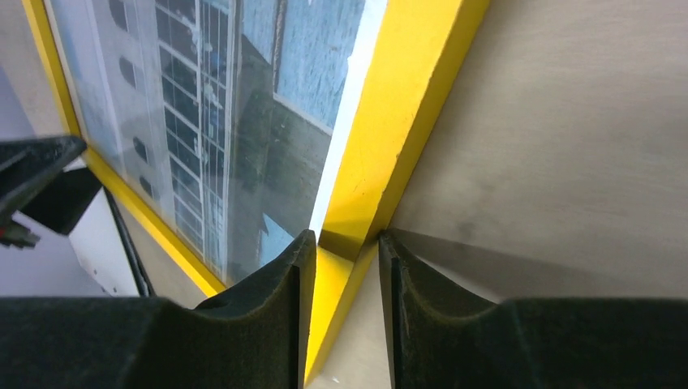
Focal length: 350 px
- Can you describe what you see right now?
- A yellow-edged picture frame is tilted above a pale surface, with its corner by the dark fingers of your gripper and another dark object at the left.
- Taking 40 cm as the threshold, is the surface at <47, 157> beyond it from the camera?
- No.
- Is the surface at <541, 200> nearer to the camera than the surface at <260, 302>, or the other way round?
- Pretty sure it's the surface at <260, 302>.
- How far is the surface at <541, 200> to the spot at <414, 105>?
- My estimate is 5 cm.
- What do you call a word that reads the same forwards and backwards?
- It's called a palindrome.
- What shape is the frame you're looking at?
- It looks rectangular.
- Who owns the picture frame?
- Can't tell from the photo.
